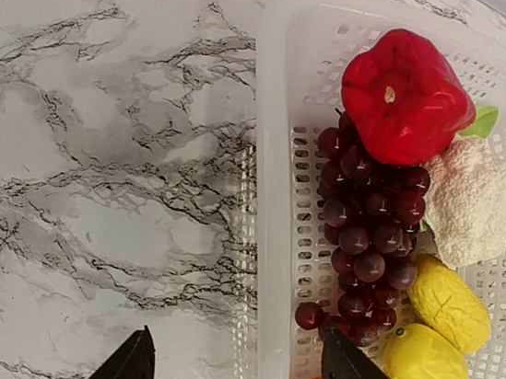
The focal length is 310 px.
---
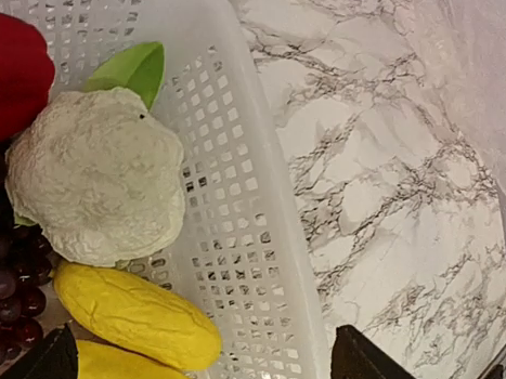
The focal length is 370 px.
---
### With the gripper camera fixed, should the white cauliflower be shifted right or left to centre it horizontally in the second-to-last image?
Left.

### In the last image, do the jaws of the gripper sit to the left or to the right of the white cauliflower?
Right.

